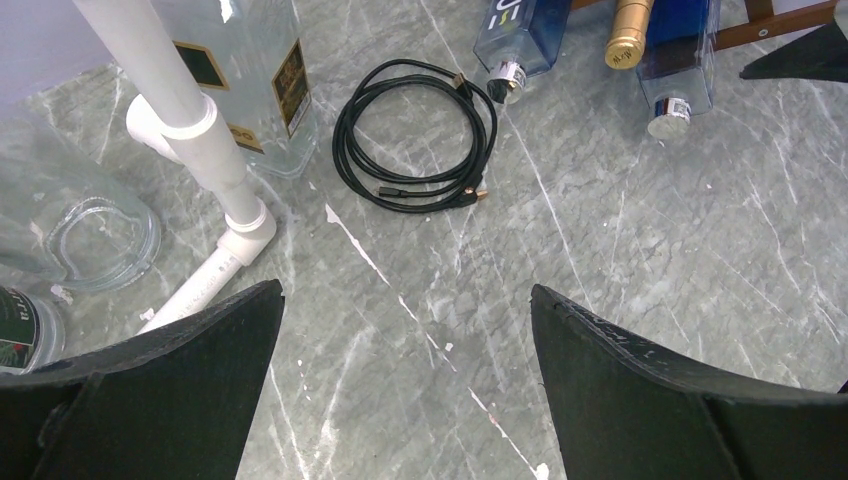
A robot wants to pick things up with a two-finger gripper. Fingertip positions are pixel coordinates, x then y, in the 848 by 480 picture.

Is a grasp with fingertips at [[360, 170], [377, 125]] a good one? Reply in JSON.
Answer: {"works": false, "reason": "slips"}

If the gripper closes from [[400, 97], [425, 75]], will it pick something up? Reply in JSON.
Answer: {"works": false, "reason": "off_balance"}

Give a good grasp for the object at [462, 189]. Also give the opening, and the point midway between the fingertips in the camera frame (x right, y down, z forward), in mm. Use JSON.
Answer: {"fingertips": [[444, 123], [493, 117]], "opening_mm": 55, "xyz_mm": [49, -129, 458]}

